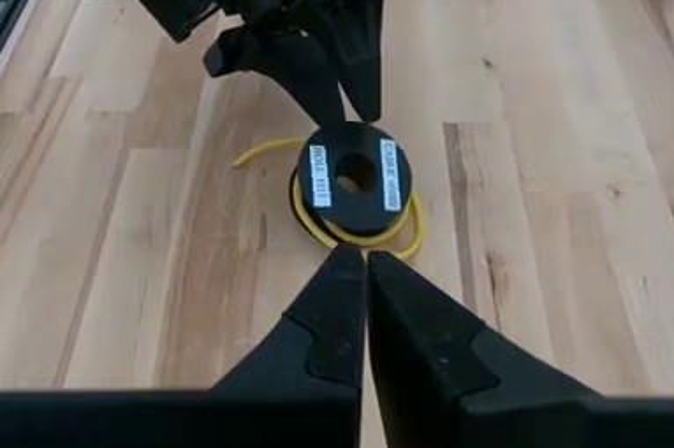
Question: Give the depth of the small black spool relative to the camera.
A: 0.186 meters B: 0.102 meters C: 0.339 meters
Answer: C

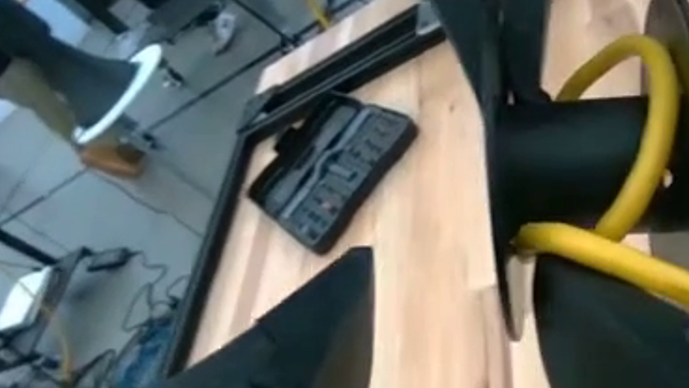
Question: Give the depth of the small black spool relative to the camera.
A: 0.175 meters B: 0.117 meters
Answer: B

